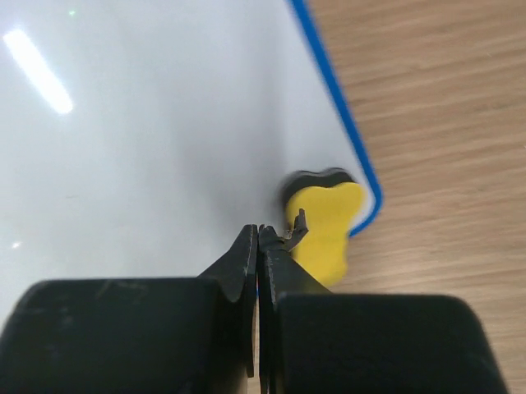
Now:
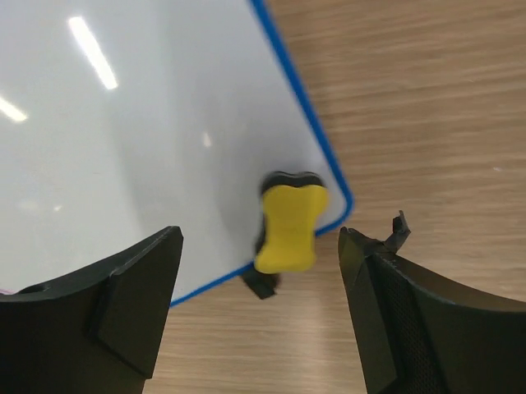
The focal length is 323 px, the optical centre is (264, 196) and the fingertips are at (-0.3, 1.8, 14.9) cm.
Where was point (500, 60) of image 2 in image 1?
[517, 30]
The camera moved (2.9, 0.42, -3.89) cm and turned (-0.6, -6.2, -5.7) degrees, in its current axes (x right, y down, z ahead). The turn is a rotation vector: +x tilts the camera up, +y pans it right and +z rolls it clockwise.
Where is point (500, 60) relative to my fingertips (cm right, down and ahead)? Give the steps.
In image 1: (517, 30)
Lens distortion: small
With the camera's turn undone = (517, 30) rotated by (0.6, 6.2, 5.7) degrees = (598, 39)
Parallax in x = 598 - 500 = 98 px
Pixels from centre = 598 - 264 = 334 px
Depth = (focal length * move right - pixels from centre * move ahead) / parallax = (323 * 2.9 - 334 * (-3.89)) / 98 = (936.7 - (-1299.26)) / 98 = 2235.96 / 98 = 22.8 cm
Right of the camera: about 16.9 cm
Down from the camera: about -9.8 cm
Offset = (right, down, depth) - fingertips = (16.9, -9.8, 22.8) - (-0.3, 1.8, 14.9) = (17.2, -11.6, 7.9) cm
Would the fingertips close on that exact spot? no
